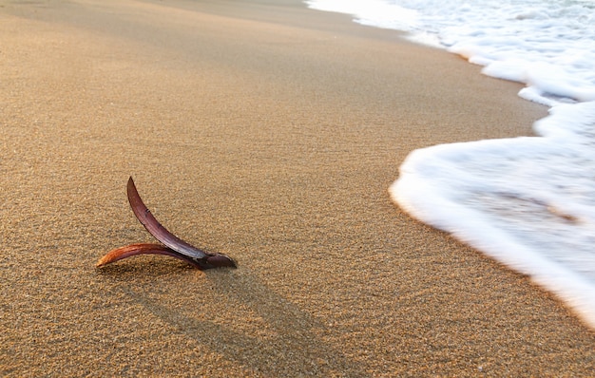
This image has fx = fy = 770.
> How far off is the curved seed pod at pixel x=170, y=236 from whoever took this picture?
Somewhere near 526 millimeters.
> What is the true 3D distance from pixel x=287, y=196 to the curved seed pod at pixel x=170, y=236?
Just about 148 millimeters.
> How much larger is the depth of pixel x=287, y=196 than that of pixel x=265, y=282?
It's 117 millimeters deeper.
